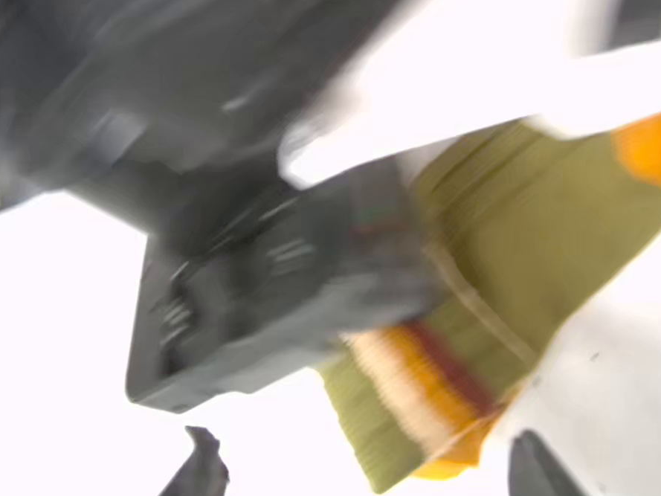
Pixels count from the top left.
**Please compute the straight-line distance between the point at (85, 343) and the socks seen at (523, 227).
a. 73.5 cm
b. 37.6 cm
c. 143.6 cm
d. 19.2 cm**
d.

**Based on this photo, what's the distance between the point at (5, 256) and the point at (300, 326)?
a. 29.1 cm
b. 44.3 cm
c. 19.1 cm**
c.

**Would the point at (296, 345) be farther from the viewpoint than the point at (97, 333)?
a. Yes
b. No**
b.

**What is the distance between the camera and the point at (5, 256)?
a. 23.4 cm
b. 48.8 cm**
a.

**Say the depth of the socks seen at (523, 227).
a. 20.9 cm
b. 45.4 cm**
a.

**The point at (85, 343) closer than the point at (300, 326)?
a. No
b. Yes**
a.

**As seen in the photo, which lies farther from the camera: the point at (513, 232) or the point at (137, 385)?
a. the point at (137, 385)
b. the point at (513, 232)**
b.

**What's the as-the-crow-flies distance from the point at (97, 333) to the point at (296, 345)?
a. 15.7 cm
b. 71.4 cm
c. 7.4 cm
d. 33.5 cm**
a.

